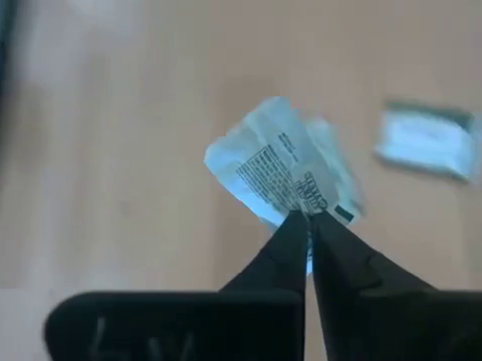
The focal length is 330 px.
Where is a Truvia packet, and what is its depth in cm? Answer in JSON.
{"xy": [433, 136], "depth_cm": 18.4}
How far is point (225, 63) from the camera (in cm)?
22.8
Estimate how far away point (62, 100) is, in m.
0.255
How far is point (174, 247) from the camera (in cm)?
20.6
